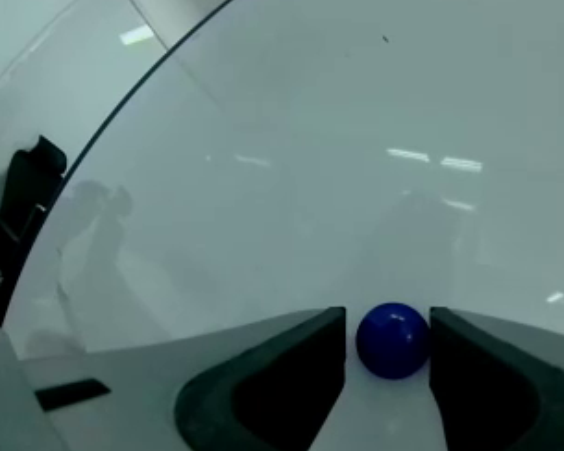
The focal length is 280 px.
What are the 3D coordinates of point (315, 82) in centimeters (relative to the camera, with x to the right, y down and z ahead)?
(2.1, -11.3, 20.5)

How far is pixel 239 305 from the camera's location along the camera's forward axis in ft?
0.497

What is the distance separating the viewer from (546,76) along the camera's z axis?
103 millimetres

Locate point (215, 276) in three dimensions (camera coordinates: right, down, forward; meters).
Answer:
(-0.038, 0.029, 0.170)

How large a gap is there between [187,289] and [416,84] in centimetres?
19.5

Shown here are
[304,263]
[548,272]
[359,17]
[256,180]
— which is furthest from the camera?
[359,17]

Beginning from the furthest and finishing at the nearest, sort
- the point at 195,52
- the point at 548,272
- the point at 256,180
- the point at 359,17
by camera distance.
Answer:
the point at 195,52
the point at 359,17
the point at 256,180
the point at 548,272

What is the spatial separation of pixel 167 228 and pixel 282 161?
100 millimetres

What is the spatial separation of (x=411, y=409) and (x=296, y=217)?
0.351 feet

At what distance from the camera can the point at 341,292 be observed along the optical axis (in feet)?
0.414

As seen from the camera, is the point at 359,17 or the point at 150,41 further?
the point at 150,41

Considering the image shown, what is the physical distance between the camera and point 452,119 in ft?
0.424

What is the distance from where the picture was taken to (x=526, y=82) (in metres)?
0.110

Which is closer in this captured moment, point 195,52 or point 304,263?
point 304,263

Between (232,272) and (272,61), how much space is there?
8.12 inches

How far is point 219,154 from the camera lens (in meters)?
0.223

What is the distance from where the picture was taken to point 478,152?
0.114 meters

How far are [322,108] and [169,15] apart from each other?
2701mm

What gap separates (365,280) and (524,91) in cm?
14.5

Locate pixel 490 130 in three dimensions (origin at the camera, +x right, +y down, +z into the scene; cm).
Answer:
(10.9, -4.9, 11.4)

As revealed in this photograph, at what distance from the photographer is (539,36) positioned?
11.3cm

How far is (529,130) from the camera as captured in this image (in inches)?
3.97

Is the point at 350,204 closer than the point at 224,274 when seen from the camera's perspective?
Yes
